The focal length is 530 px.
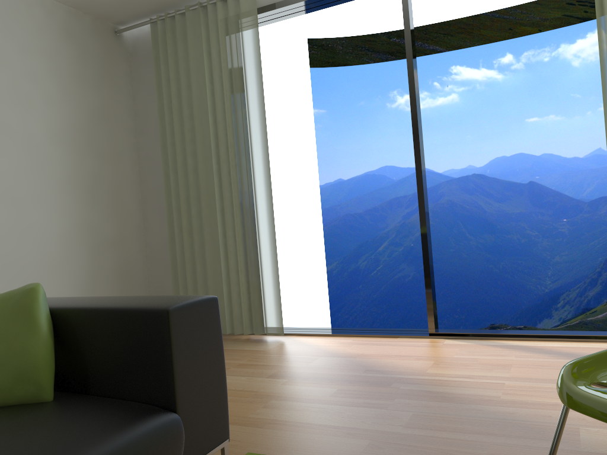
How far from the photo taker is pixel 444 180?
9421 millimetres

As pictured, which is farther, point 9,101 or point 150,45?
point 150,45

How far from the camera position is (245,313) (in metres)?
3.97

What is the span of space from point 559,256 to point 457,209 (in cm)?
182

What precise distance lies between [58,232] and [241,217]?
132 centimetres

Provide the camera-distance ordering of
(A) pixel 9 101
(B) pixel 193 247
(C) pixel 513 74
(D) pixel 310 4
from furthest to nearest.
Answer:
(C) pixel 513 74, (B) pixel 193 247, (D) pixel 310 4, (A) pixel 9 101

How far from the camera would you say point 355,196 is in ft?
31.9

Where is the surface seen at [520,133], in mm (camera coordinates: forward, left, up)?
(8921, -3677, 1604)

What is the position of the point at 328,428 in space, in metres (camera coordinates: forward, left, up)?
(2.11, -0.10, -0.80)

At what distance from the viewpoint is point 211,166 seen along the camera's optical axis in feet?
13.3

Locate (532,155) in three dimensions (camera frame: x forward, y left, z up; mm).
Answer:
(8847, -3856, 1212)

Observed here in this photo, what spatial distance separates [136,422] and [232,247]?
2.68 m

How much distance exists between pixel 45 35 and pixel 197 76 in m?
1.10

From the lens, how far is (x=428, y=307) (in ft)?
11.6

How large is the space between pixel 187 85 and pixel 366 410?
294 centimetres

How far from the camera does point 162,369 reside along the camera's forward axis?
1495mm

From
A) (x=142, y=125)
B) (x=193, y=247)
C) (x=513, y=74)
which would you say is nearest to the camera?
(x=193, y=247)

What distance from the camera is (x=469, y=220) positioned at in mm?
9298

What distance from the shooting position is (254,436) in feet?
6.83

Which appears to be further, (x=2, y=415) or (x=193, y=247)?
(x=193, y=247)

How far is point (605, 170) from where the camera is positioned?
27.3 feet

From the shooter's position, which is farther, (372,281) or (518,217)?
(372,281)

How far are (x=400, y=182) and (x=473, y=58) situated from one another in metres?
2.48
